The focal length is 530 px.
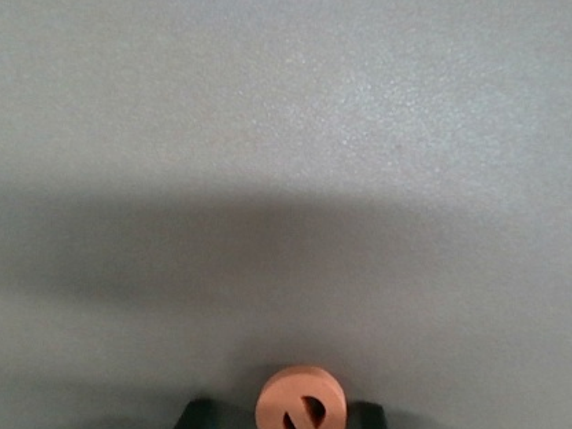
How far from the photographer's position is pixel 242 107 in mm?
149

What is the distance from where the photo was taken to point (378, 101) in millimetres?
146

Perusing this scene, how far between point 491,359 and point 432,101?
76mm

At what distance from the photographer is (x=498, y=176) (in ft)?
0.477

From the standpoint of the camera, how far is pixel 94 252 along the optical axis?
0.506 ft

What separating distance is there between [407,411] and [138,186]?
0.331 ft

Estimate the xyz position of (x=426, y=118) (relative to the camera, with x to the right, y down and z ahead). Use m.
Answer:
(0.039, -0.026, 0.146)

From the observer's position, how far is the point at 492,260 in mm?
147

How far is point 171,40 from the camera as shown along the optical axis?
149 mm

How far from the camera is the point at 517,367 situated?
0.487 feet

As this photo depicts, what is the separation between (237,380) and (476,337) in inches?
2.78

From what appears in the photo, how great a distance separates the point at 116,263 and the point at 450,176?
0.097 metres

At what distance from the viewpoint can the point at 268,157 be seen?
0.149 m

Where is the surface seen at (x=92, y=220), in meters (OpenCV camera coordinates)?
(-0.054, 0.002, 0.154)

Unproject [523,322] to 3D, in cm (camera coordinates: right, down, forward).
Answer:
(6.8, 3.1, 14.7)

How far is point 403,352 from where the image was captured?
5.92 inches

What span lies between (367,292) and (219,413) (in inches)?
2.22

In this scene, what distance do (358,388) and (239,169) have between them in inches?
2.81
